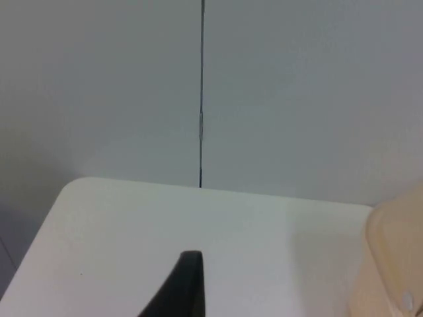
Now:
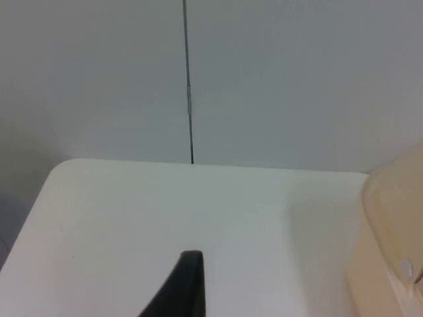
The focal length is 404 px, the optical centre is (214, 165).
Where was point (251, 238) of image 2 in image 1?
[255, 264]
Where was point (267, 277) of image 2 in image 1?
[269, 303]
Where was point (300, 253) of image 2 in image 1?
[302, 281]
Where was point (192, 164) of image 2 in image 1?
[200, 187]
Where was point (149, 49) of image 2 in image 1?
[166, 77]
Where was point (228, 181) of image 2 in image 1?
[234, 206]
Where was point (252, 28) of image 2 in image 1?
[266, 62]
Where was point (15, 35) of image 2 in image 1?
[40, 57]
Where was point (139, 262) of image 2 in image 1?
[143, 282]
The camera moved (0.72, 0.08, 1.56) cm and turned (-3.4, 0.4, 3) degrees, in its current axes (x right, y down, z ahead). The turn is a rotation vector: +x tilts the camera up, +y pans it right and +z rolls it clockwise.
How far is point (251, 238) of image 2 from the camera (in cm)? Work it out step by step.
In image 1: (255, 264)
Lens distortion: small
Corrected for the turn = (255, 264) rotated by (3.4, -0.4, -3) degrees = (256, 237)
Disparity in x = 256 - 251 = 5 px, too small to triangulate
Depth by eye ≈ 53.9 cm
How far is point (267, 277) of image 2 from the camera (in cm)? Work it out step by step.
In image 1: (269, 303)
Lens distortion: small
Corrected for the turn = (269, 303) rotated by (3.4, -0.4, -3) degrees = (272, 274)
Disparity in x = 272 - 267 = 5 px, too small to triangulate
Depth by eye ≈ 49.7 cm
